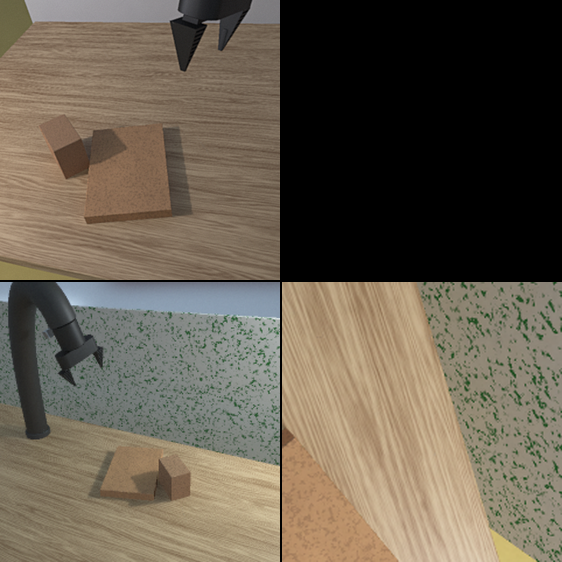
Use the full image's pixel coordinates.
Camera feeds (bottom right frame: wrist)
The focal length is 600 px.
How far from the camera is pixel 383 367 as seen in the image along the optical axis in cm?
44.0

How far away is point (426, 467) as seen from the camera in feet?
1.57

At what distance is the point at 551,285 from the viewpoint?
818 millimetres

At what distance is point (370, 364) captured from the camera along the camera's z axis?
0.43 metres

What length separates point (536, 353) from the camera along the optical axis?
2.996 feet
